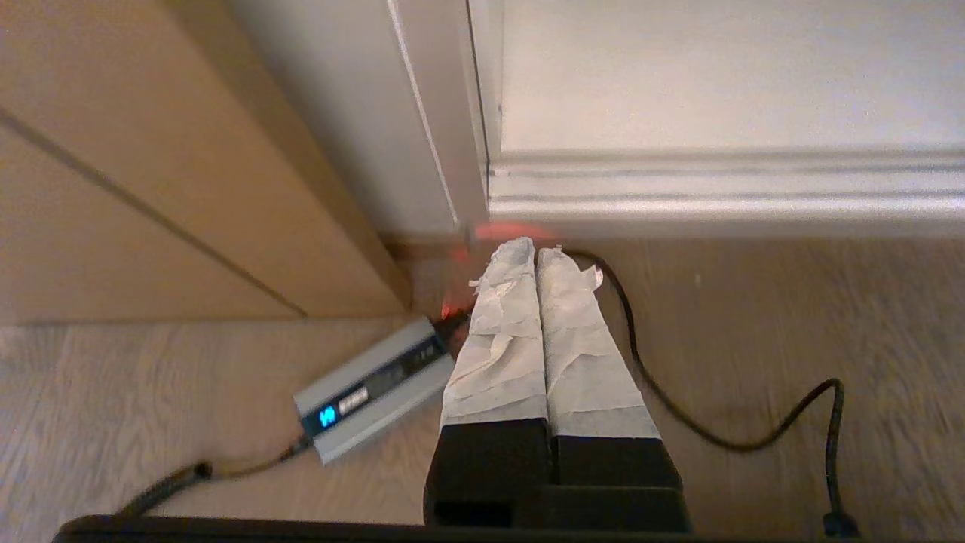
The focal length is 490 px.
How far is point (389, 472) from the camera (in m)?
0.68
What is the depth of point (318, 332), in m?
0.76
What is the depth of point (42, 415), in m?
0.76
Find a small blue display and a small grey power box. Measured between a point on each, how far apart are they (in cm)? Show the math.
Small blue display: at (326, 415), depth: about 66.2 cm
Small grey power box: at (356, 400), depth: about 66.6 cm
Gap in the image plane: about 4.4 cm
Depth gap = 66.6 - 66.2 = 0.4 cm
Straight-line distance = sqrt(gap in the image plane^2 + depth gap^2) = sqrt(4.4^2 + 0.4^2) = 4.4 cm
